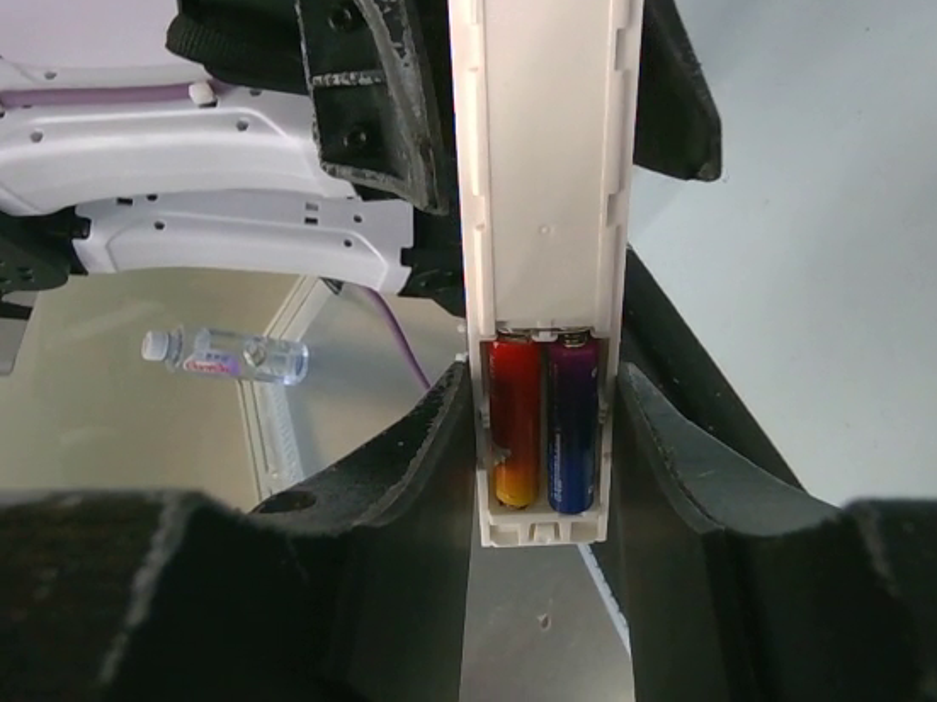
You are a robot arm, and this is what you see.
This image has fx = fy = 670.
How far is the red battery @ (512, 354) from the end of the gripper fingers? 2.1 cm, roughly.
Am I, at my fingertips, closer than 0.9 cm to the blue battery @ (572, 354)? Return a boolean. False
